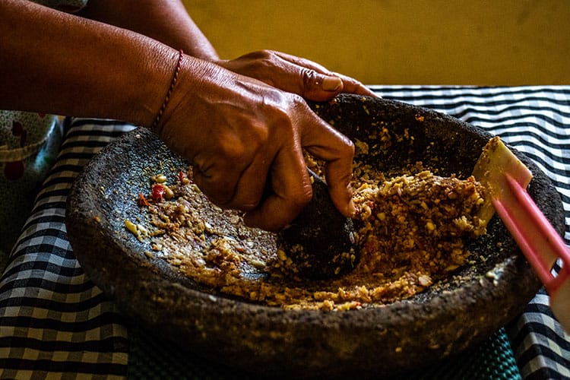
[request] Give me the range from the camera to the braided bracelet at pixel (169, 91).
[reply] 60 centimeters
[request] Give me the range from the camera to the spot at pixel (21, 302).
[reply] 66 centimeters
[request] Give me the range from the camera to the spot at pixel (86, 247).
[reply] 59 centimeters
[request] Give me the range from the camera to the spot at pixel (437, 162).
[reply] 74 centimeters
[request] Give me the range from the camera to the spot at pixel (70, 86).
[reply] 59 centimeters
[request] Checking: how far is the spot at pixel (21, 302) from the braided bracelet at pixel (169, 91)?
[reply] 21 centimeters
